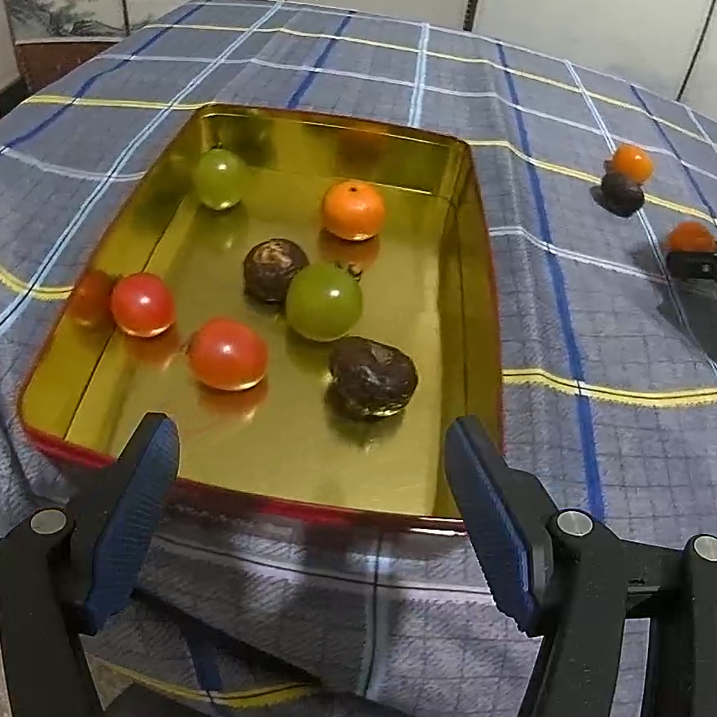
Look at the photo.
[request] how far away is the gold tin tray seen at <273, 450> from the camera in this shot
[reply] 20.7 cm
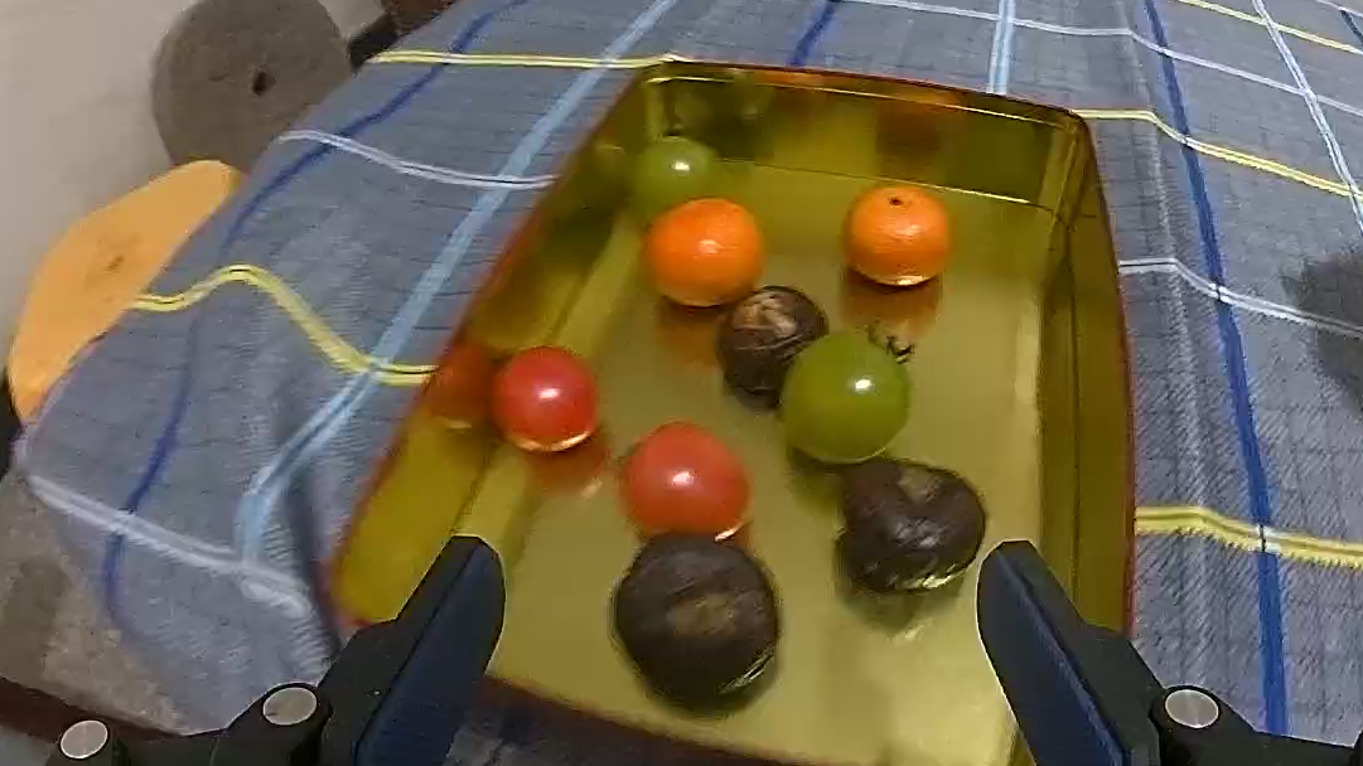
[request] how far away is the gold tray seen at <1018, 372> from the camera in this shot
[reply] 24.5 cm
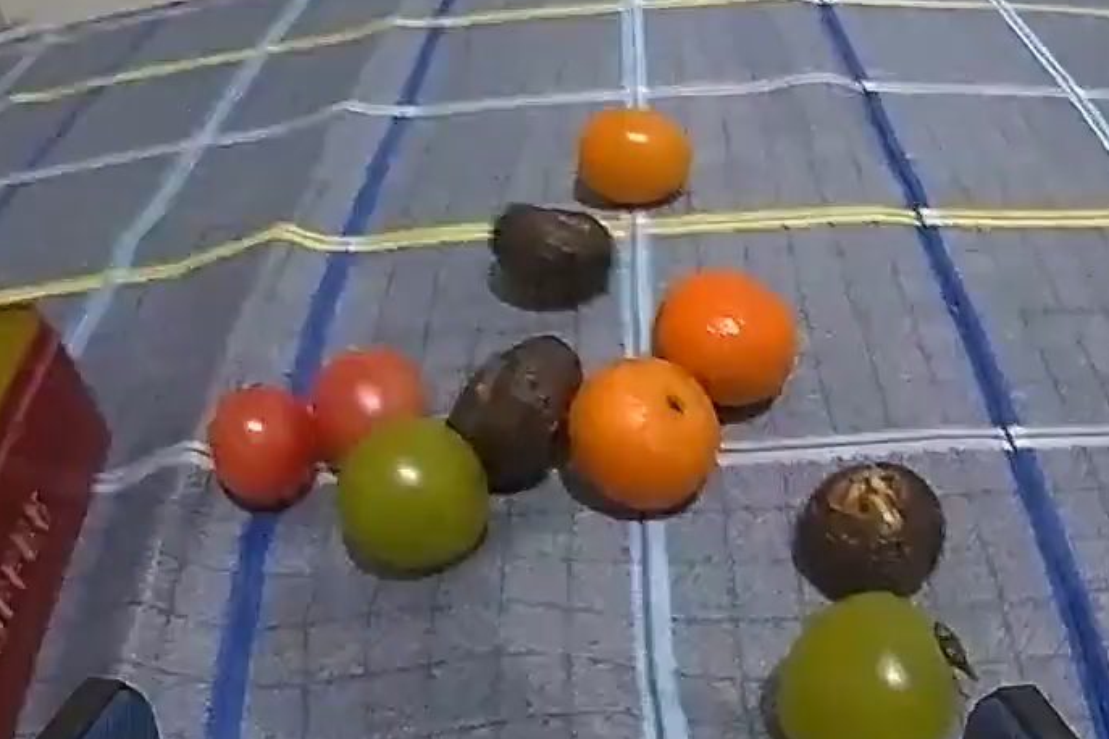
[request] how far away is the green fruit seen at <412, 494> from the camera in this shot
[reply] 22.9 cm
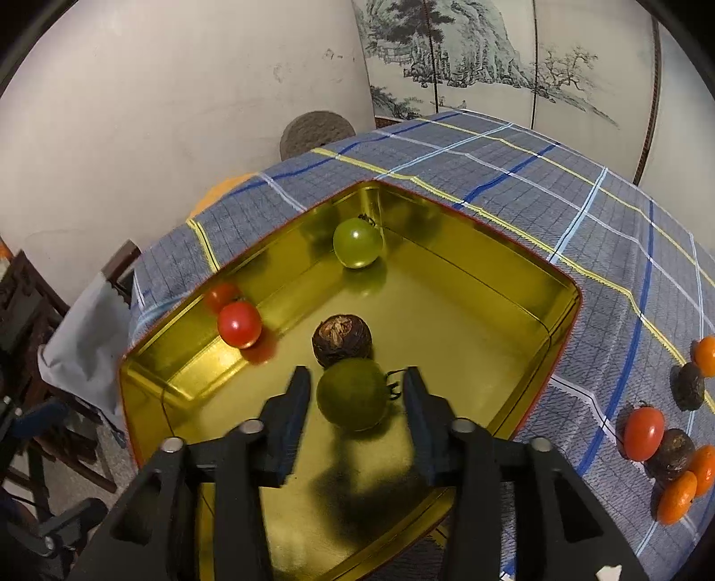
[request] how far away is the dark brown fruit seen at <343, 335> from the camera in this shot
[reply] 15.0 cm
